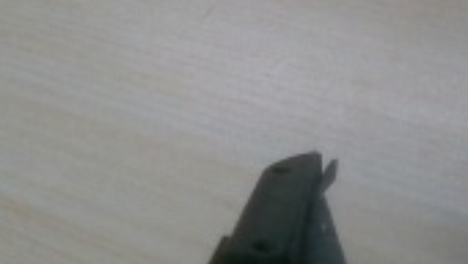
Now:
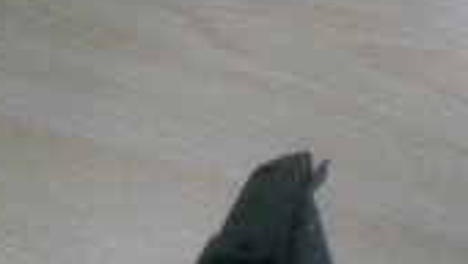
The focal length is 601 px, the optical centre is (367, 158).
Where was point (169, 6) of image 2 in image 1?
out of view
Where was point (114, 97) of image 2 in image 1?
out of view
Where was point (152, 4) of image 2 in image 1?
out of view
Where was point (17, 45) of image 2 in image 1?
out of view
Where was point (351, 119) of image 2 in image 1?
out of view
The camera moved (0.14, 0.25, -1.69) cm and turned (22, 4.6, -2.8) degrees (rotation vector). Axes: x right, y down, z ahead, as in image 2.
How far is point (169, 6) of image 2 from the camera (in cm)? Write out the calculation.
In image 1: out of view, so can't triangulate
Estimated depth ≈ 23.9 cm
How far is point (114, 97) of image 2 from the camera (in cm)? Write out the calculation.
In image 1: out of view, so can't triangulate
Estimated depth ≈ 21.2 cm
